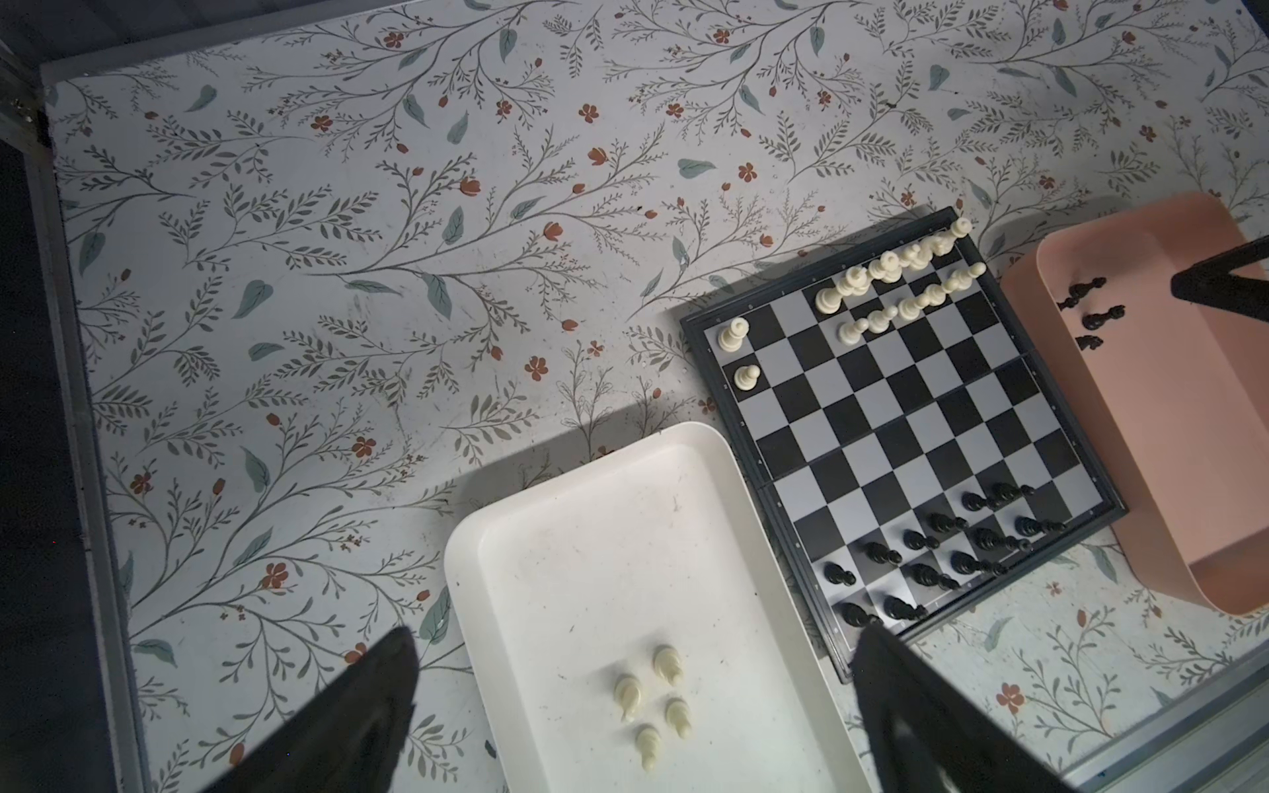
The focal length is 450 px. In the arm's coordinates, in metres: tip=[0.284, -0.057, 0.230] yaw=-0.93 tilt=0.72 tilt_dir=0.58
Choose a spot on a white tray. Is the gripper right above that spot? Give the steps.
White tray: at (623, 560)
Where the gripper would land: (614, 562)
Error right in the image ≈ 0.006 m
Error up in the image ≈ 0.002 m
Image right, in the arm's axes = (cos(yaw), sin(yaw)) = (cos(-0.93), sin(-0.93)) = (0.598, -0.802)
Image up, in the arm's axes = (-sin(yaw), cos(yaw)) = (0.802, 0.598)
Move = error right × image right + error up × image up = 0.006 × (0.598, -0.802) + 0.002 × (0.802, 0.598) = (0.005, -0.004) m
New position = tip + move = (0.284, -0.057) + (0.005, -0.004) = (0.289, -0.061) m
Distance to move = √(0.005² + (-0.004)²) = 0.006 m
Lined up (within 0.02 m)? 0.006 < 0.02, so yes
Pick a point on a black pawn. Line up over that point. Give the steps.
Black pawn: at (835, 573)
Where the gripper would land: (614, 562)
Error right in the image ≈ 0.145 m
Error up in the image ≈ -0.007 m
Image right, in the arm's axes = (cos(yaw), sin(yaw)) = (cos(-0.93), sin(-0.93)) = (0.598, -0.802)
Image up, in the arm's axes = (-sin(yaw), cos(yaw)) = (0.802, 0.598)
Move = error right × image right + error up × image up = 0.145 × (0.598, -0.802) + (-0.007) × (0.802, 0.598) = (0.081, -0.120) m
New position = tip + move = (0.284, -0.057) + (0.081, -0.120) = (0.365, -0.177) m
Distance to move = √(0.081² + (-0.120)²) = 0.145 m
Lined up before moving (within 0.02 m)? 0.145 ≥ 0.02, so no
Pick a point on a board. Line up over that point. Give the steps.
Board: at (879, 427)
Where the gripper would land: (614, 562)
Error right in the image ≈ 0.189 m
Error up in the image ≈ 0.084 m
Image right, in the arm's axes = (cos(yaw), sin(yaw)) = (cos(-0.93), sin(-0.93)) = (0.598, -0.802)
Image up, in the arm's axes = (-sin(yaw), cos(yaw)) = (0.802, 0.598)
Move = error right × image right + error up × image up = 0.189 × (0.598, -0.802) + 0.084 × (0.802, 0.598) = (0.180, -0.101) m
New position = tip + move = (0.284, -0.057) + (0.180, -0.101) = (0.464, -0.158) m
Distance to move = √(0.180² + (-0.101)²) = 0.206 m
Lined up before moving (within 0.02 m)? 0.206 ≥ 0.02, so no
